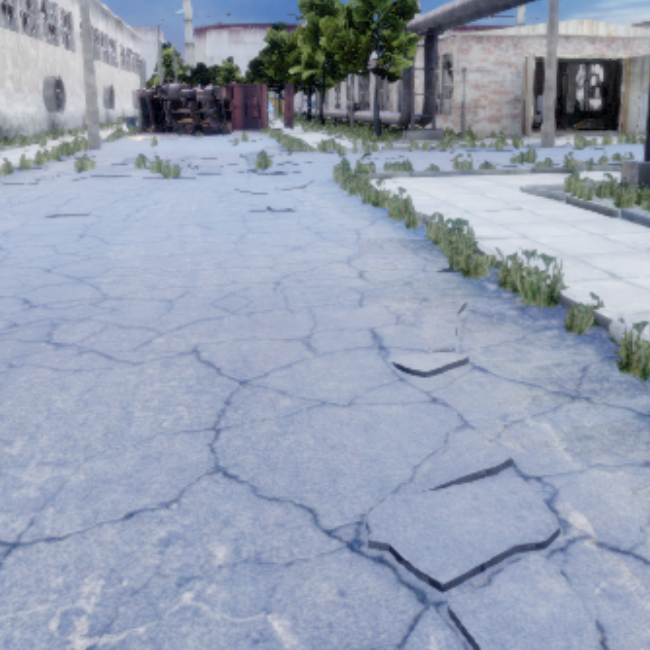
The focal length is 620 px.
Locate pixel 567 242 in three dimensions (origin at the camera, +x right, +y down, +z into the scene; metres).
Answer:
(3.16, -1.12, 8.00)

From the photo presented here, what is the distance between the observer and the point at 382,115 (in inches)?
1203

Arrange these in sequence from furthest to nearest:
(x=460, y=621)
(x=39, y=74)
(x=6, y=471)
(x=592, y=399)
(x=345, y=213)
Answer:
1. (x=39, y=74)
2. (x=345, y=213)
3. (x=592, y=399)
4. (x=6, y=471)
5. (x=460, y=621)

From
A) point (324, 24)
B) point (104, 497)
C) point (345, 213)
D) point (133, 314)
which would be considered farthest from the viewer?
point (324, 24)

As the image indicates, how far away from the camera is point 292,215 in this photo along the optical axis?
1012cm

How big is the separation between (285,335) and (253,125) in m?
38.3

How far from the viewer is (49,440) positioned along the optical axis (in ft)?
11.9

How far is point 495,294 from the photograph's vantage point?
5960 mm

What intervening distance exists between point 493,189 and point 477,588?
440 inches

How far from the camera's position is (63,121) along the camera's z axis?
3714 cm

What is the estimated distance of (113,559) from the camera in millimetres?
2761

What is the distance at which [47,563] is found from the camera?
2.75m

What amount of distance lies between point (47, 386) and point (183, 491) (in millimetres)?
1625

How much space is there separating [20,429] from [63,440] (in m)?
0.32

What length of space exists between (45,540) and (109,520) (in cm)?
26

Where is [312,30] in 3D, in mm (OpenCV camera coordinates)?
(-811, -19456, 38100)

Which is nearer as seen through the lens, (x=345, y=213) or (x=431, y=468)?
(x=431, y=468)

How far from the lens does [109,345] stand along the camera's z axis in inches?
193

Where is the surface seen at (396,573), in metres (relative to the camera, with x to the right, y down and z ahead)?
(0.28, 0.93, 2.66)

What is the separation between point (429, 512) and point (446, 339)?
2.08 metres

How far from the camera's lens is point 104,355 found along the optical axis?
4.73 m

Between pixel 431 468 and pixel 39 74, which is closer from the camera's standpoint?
pixel 431 468

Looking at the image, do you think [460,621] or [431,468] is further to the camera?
[431,468]
